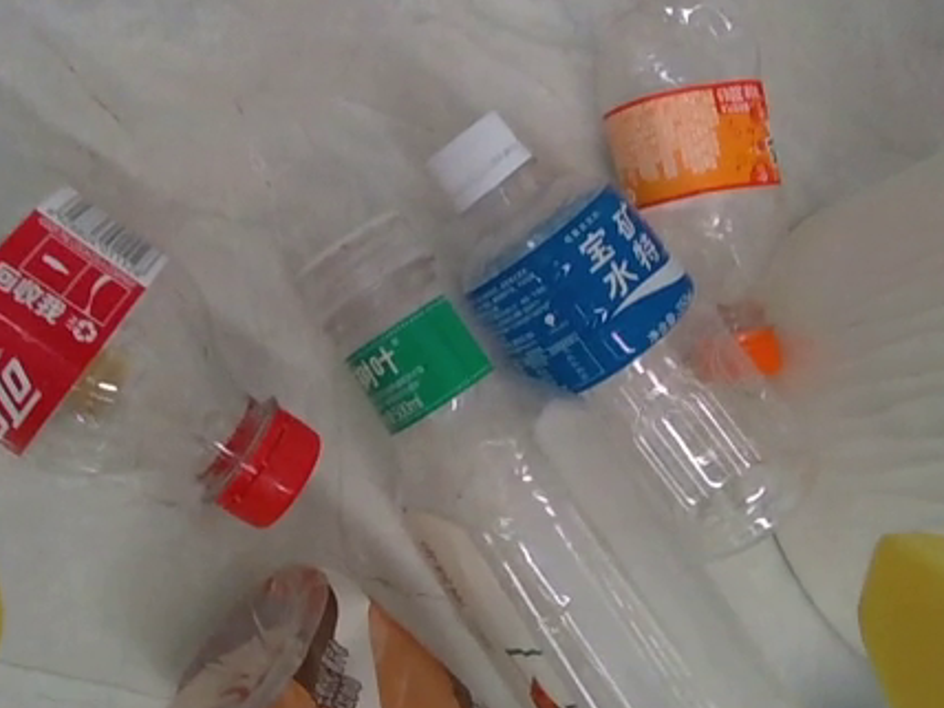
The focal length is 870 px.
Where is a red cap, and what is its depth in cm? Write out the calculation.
Pixel: (265, 484)
Endpoints: (242, 519), (305, 423)
Span in pixels = √((305 - 242)² + (519 - 423)²) = 115 px
Actual span ≈ 2.9 cm
Distance = focal length · actual span / span in pixels = 870 · 2.9 / 115 = 21.9 cm
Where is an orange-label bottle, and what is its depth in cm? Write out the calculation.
Pixel: (695, 140)
Endpoints: (614, 157), (768, 129)
Span in pixels = √((768 - 614)² + (157 - 129)²) = 157 px
Actual span ≈ 5.9 cm
Distance = focal length · actual span / span in pixels = 870 · 5.9 / 157 = 32.7 cm
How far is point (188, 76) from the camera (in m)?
0.290
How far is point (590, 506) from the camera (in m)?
0.257
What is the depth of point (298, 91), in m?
0.307
